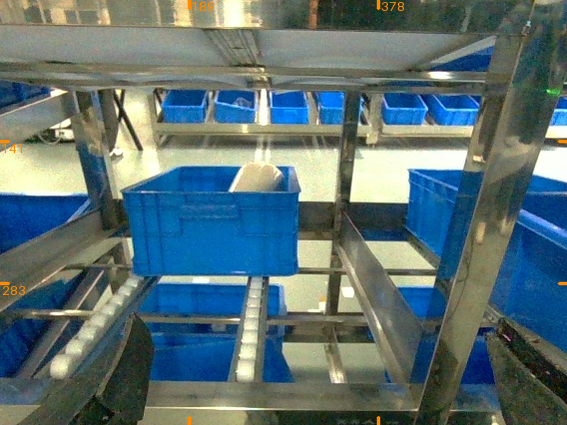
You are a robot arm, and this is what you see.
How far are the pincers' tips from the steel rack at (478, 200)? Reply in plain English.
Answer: The gap is 27.5 cm.
